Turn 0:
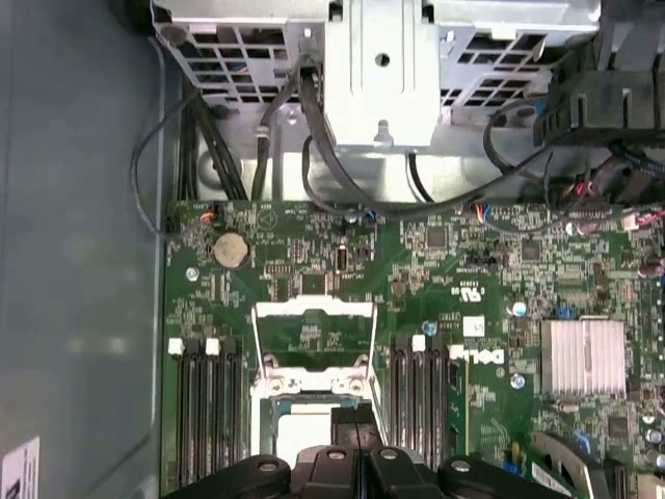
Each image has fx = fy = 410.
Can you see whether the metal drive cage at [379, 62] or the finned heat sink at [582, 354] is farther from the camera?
the finned heat sink
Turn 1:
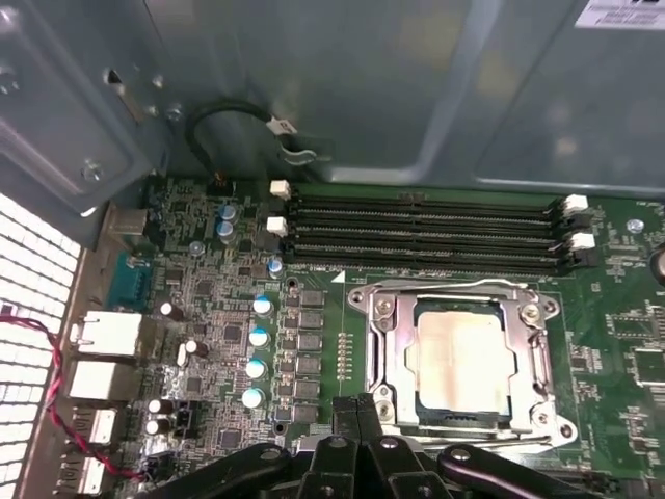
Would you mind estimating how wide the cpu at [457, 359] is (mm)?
48 mm
